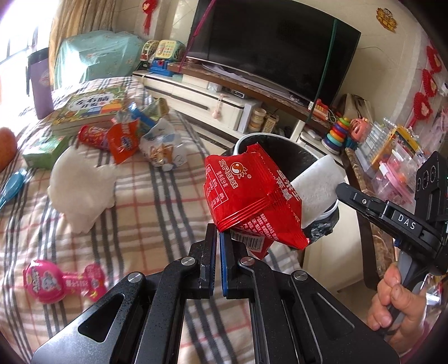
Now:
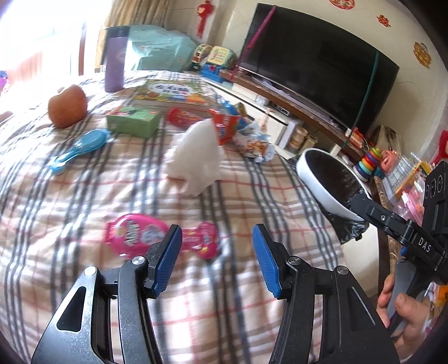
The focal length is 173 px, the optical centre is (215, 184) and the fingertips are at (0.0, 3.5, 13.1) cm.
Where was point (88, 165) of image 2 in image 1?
[13, 211]
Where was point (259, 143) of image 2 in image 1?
[161, 148]
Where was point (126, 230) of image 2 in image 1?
[32, 278]
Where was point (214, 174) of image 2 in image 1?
[101, 203]
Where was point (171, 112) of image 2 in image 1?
[80, 131]
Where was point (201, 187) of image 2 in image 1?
[90, 221]
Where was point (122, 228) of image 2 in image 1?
[29, 276]
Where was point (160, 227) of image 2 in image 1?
[52, 274]
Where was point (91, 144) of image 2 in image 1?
[12, 189]
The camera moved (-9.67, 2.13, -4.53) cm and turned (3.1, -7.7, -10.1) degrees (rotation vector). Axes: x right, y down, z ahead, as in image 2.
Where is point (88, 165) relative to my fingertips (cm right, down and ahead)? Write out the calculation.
In image 1: (13, 211)
Lens distortion: too large to triangulate
Depth by eye ≈ 18.5 cm
Right of the camera ≈ -17.0 cm
Down from the camera ≈ -2.6 cm
Offset = (right, down, depth) − fingertips = (-17.0, -2.6, 18.5) − (0.0, 3.5, 13.1) = (-17.0, -6.1, 5.4) cm
Is that point where the fingertips would close? no
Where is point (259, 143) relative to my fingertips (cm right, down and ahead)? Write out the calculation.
In image 1: (161, 148)
Lens distortion: small
Without the rotation = (161, 148) rotated by (-3.1, 7.7, 10.1) degrees = (192, 152)
Disparity in x = 192 − 259 = -67 px
Pixels from centre = 192 − 215 = -23 px
Depth = (focal length × move right − pixels from centre × move ahead) ÷ disparity = (173 × (-9.67) − (-23) × (-4.53)) ÷ (-67) = (-1672.91 − 104.19) ÷ (-67) = -1777.1 ÷ (-67) = 26.5 cm
Right of the camera ≈ 6.9 cm
Down from the camera ≈ -6.5 cm
Offset = (right, down, depth) − fingertips = (6.9, -6.5, 26.5) − (0.0, 3.5, 13.1) = (6.9, -10.0, 13.4) cm
Is that point where the fingertips would close? no
